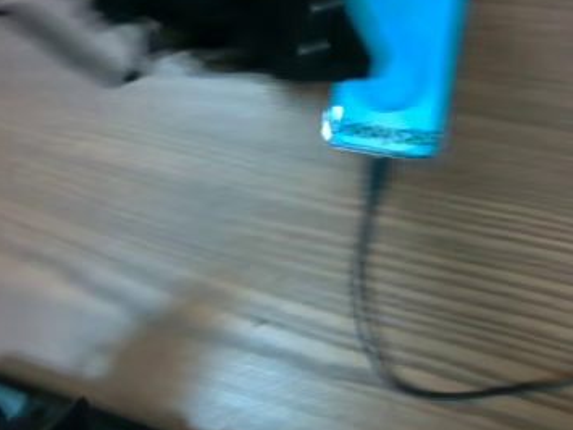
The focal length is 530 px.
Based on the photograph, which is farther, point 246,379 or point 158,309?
point 158,309

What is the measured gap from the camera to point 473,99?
0.995 ft

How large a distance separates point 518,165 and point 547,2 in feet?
0.30

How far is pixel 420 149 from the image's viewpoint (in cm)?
31.0

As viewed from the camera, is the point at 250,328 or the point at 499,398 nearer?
the point at 499,398

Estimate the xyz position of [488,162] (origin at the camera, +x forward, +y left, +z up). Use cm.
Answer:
(30.3, -12.1, 3.1)

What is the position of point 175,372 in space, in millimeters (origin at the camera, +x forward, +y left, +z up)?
(413, 85, -122)

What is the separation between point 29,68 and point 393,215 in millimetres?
313

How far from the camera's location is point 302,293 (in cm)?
36.1

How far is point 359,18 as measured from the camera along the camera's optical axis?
0.32m

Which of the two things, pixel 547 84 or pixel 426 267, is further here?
pixel 426 267

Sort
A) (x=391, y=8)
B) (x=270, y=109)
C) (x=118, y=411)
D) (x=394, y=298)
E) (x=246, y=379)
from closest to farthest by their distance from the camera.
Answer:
(x=391, y=8) < (x=394, y=298) < (x=270, y=109) < (x=246, y=379) < (x=118, y=411)

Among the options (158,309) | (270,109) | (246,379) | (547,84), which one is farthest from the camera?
(158,309)

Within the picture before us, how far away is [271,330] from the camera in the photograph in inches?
14.72

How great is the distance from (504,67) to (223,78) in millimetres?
185

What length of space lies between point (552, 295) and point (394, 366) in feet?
0.36

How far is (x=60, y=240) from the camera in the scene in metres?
0.45

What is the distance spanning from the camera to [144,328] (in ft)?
1.38

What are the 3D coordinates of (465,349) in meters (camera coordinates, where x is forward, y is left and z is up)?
(0.318, -0.114, -0.085)

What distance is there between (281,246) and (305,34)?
158 mm

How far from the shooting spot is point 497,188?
0.30 meters

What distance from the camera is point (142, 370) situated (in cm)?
42.5

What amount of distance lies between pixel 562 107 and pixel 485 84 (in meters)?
0.05
